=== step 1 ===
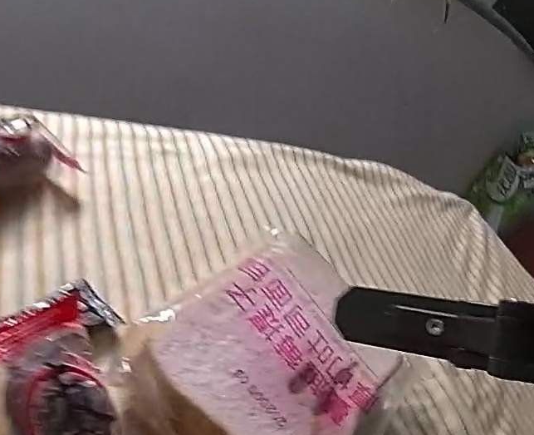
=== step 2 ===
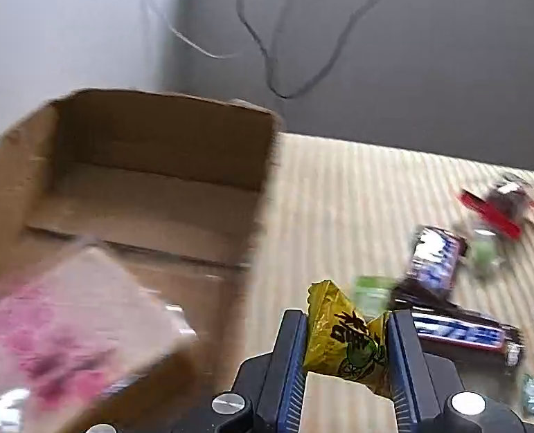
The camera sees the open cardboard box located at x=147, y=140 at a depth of 30 cm.
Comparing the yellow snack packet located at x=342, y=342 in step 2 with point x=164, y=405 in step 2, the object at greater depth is point x=164, y=405 in step 2.
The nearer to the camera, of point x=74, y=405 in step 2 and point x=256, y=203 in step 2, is point x=74, y=405 in step 2.
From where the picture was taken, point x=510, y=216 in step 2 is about 28 cm away.
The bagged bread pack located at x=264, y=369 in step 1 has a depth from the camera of 17 cm.
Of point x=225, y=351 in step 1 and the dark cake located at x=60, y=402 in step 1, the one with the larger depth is point x=225, y=351 in step 1.
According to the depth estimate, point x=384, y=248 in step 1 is 35 cm from the camera.
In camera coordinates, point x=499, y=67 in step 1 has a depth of 80 cm.
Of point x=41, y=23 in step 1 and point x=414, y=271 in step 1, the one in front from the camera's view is point x=414, y=271 in step 1.
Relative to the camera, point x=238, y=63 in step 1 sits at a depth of 68 cm.
